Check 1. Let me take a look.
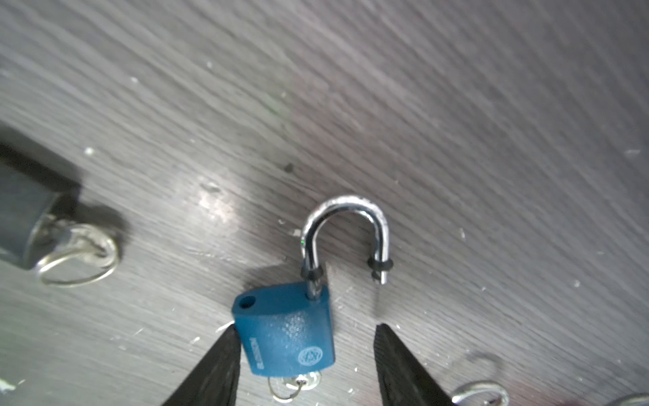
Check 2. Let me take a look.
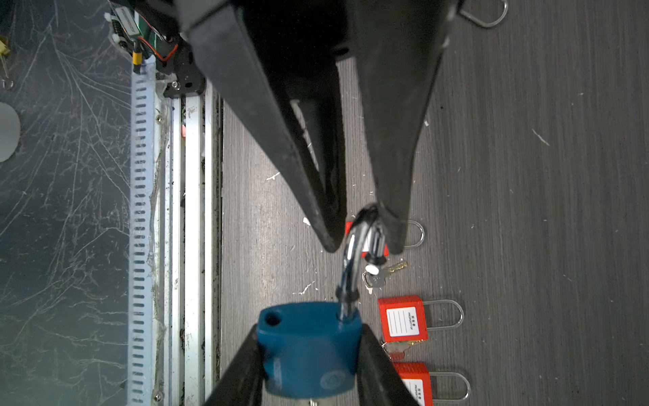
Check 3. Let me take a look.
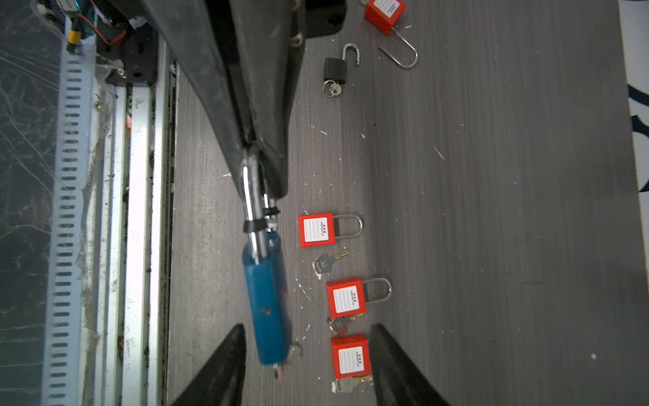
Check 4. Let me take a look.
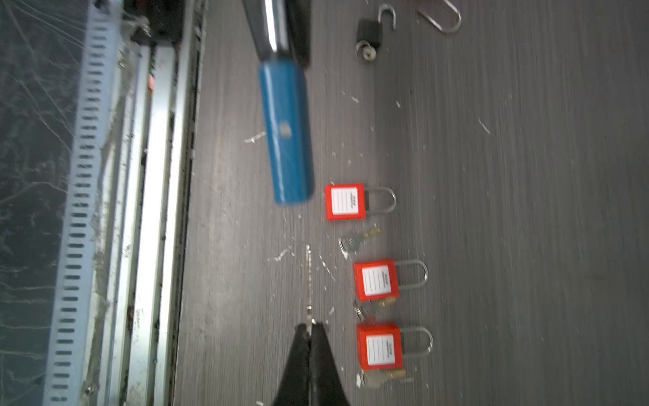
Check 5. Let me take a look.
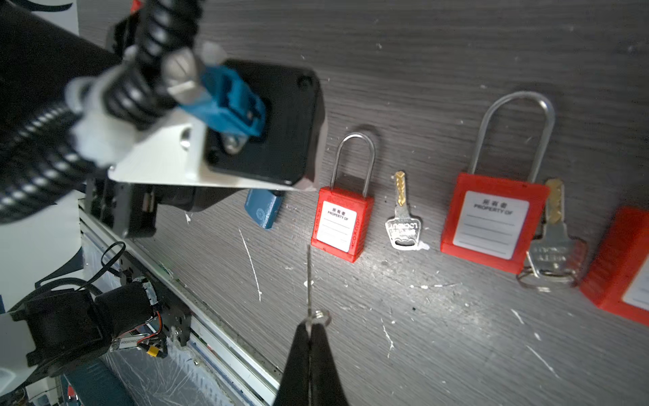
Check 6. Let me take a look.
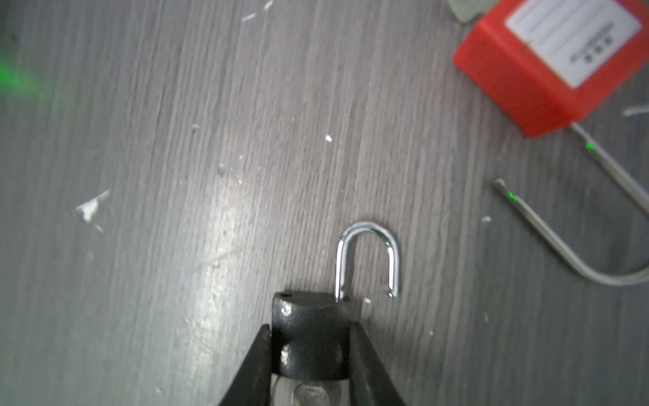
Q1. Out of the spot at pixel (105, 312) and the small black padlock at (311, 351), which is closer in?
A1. The small black padlock at (311, 351).

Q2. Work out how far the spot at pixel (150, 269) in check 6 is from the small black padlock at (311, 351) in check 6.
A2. 86 mm.

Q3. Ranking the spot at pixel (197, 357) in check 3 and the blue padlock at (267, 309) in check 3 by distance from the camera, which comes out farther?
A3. The spot at pixel (197, 357) in check 3.

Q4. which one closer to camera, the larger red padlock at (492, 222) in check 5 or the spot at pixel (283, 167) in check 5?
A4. The spot at pixel (283, 167) in check 5.

